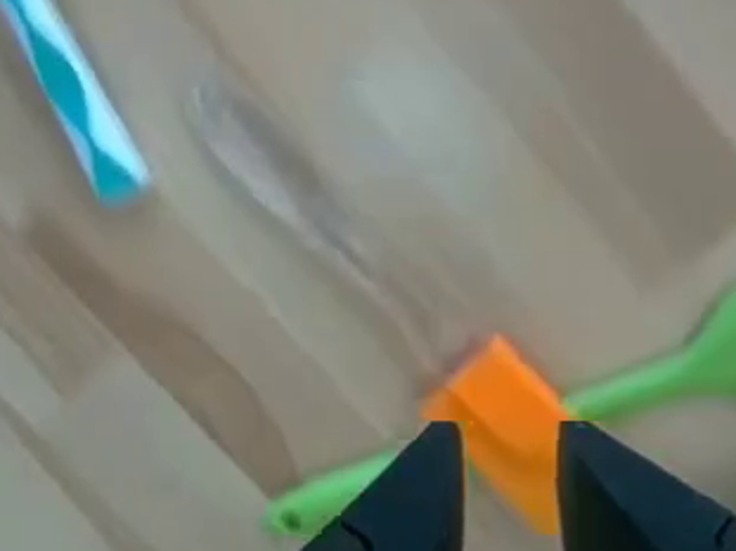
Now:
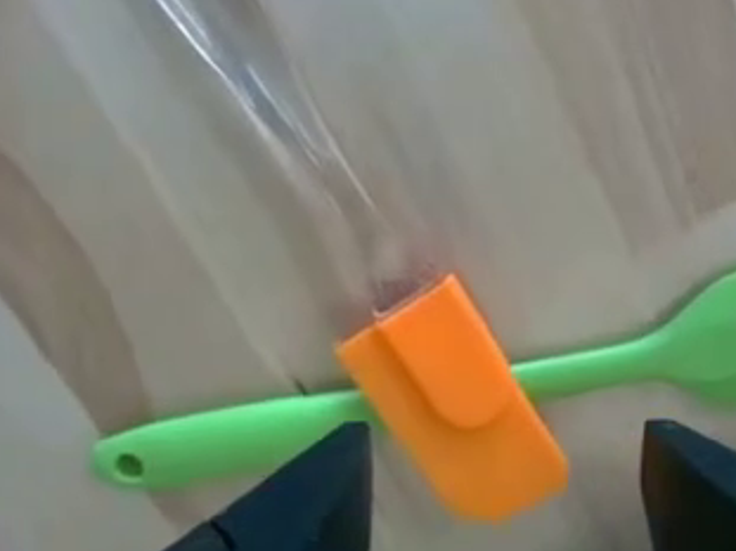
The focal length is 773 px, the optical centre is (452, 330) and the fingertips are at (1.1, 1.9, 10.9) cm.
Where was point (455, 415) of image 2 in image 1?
[520, 446]
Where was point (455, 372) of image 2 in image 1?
[513, 412]
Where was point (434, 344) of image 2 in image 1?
[492, 393]
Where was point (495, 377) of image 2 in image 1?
[547, 410]
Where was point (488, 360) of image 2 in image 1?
[539, 398]
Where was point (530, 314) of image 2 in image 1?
[575, 355]
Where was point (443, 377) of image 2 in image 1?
[505, 418]
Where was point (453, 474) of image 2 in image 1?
[530, 496]
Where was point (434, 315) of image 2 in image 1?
[488, 370]
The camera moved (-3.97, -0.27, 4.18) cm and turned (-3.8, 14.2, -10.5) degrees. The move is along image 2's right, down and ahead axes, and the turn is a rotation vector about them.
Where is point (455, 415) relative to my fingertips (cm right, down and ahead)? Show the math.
In image 1: (520, 446)
Lens distortion: small
Corrected for the turn = (520, 446) rotated by (3.8, -14.2, 10.5) degrees = (311, 388)
Disparity in x = 311 - 455 = -144 px
Pixels from centre = 311 - 452 = -141 px
Depth = (focal length * move right - pixels from centre * move ahead) / disparity = (773 * (-3.97) - (-141) * 4.18) / (-144) = (-3068.81 - (-589.38)) / (-144) = -2479.43 / (-144) = 17.2 cm
Right of the camera = (x - centre x) * depth / focal length = (455 - 452) * 17.2 / 773 = 0.1 cm
Down from the camera = (y - centre y) * depth / focal length = (415 - 330) * 17.2 / 773 = 1.9 cm
Offset = (right, down, depth) - fingertips = (0.1, 1.9, 17.2) - (1.1, 1.9, 10.9) = (-1.0, 0.0, 6.3) cm
If I closed now, would that point be between the fingertips? no
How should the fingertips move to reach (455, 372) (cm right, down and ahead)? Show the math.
In image 1: (513, 412)
Lens distortion: small
Corrected for the turn = (513, 412) rotated by (3.8, -14.2, 10.5) degrees = (310, 353)
Disparity in x = 310 - 455 = -145 px
Pixels from centre = 310 - 452 = -142 px
Depth = (focal length * move right - pixels from centre * move ahead) / disparity = (773 * (-3.97) - (-142) * 4.18) / (-145) = (-3068.81 - (-593.56)) / (-145) = -2475.25 / (-145) = 17.1 cm
Right of the camera = (x - centre x) * depth / focal length = (455 - 452) * 17.1 / 773 = 0.1 cm
Down from the camera = (y - centre y) * depth / focal length = (372 - 330) * 17.1 / 773 = 0.9 cm
Offset = (right, down, depth) - fingertips = (0.1, 0.9, 17.1) - (1.1, 1.9, 10.9) = (-1.0, -1.0, 6.2) cm
If I closed now, would that point be between the fingertips? no
